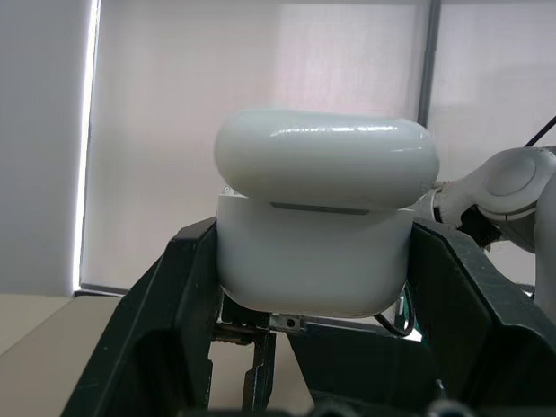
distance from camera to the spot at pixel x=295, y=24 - 99.4 centimeters.
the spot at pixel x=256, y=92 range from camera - 100.9 centimeters.
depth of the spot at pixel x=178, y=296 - 6.5 centimeters.
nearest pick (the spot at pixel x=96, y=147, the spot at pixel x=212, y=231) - The spot at pixel x=212, y=231.
